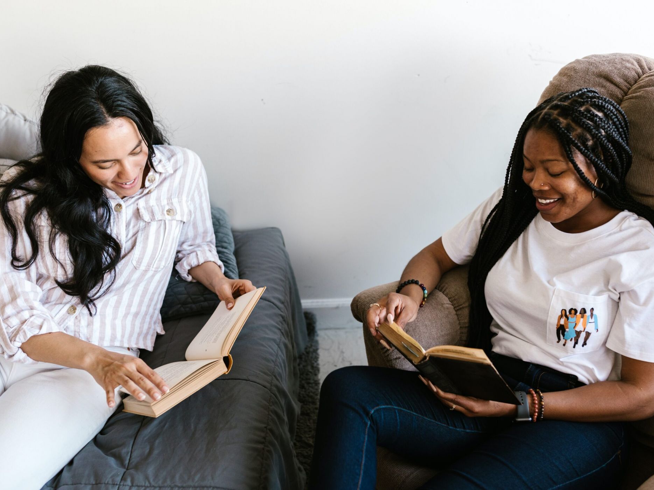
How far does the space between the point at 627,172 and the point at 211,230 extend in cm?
105

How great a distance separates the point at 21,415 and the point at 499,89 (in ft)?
5.13

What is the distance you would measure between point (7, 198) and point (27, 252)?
126 mm

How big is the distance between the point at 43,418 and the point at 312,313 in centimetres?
124

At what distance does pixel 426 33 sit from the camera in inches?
60.3

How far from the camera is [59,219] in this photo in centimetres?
114

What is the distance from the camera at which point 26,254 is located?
3.75 feet

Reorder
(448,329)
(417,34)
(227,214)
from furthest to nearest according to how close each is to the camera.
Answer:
1. (227,214)
2. (417,34)
3. (448,329)

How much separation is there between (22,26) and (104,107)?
0.68 meters

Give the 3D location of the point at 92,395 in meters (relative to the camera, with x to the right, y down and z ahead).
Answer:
(-0.52, 0.33, 1.12)

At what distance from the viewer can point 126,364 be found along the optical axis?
0.99 m

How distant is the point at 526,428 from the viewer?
3.31 feet

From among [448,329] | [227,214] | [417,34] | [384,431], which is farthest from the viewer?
[227,214]

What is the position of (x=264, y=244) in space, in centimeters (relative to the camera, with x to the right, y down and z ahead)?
(-21, 0, 172)

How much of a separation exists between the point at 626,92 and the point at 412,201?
2.59 feet

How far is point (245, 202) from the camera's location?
1838mm

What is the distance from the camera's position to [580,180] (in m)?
1.01

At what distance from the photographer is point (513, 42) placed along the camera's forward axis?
5.10ft

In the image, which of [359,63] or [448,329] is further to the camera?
[359,63]

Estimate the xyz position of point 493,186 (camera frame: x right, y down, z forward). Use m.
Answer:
(0.60, -0.21, 1.83)

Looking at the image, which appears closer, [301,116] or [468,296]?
[468,296]

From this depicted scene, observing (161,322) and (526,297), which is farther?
(161,322)

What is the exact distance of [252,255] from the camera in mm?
1651
